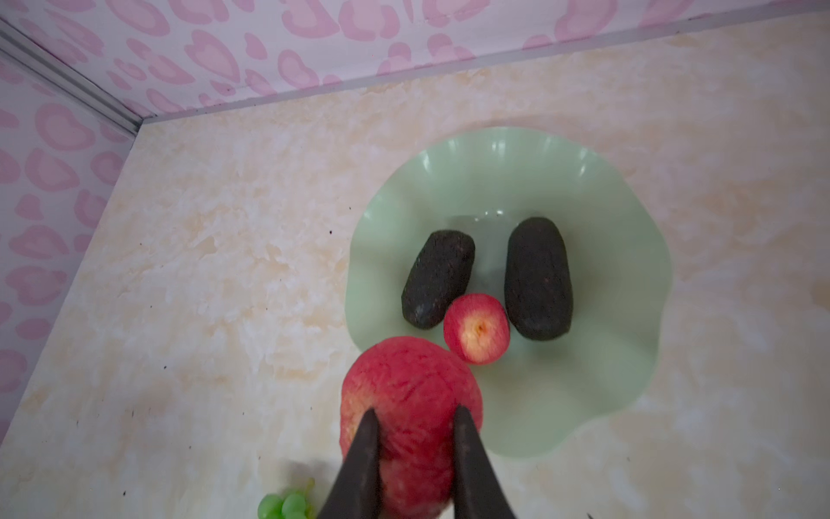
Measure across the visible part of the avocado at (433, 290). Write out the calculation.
Real size ≈ 8.2 cm
Opposite edges: (417, 327), (459, 231)
Size in the image = √((459 − 417)² + (327 − 231)²) = 105 px
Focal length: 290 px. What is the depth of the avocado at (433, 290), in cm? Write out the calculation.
Depth = focal length × real size ÷ size in the image = 290 × 8.2 ÷ 105 = 22.6 cm
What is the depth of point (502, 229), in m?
0.272
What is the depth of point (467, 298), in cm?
22.5
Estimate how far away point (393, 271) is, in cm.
25.7
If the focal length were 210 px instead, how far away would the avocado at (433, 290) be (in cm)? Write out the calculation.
Depth = focal length × real size ÷ size in the image = 210 × 8.2 ÷ 105 = 16.4 cm
